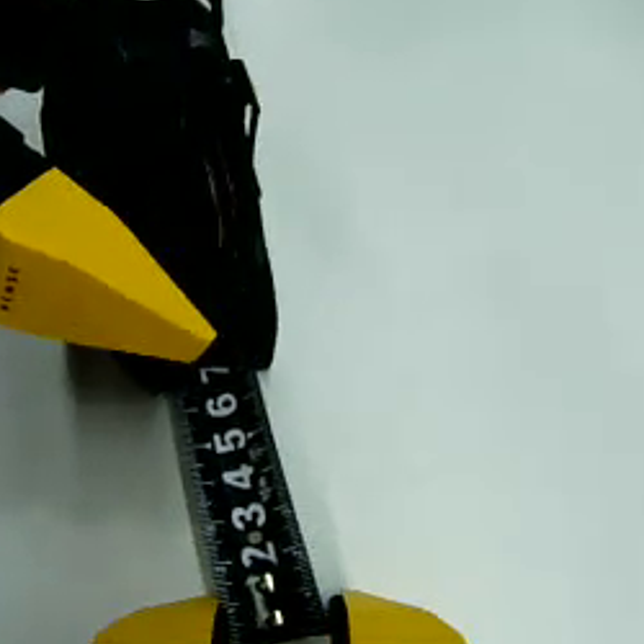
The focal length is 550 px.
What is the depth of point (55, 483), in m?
0.148
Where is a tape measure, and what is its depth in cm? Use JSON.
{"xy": [258, 573], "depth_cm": 11.5}
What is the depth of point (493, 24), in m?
0.243
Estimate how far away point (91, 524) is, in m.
0.142
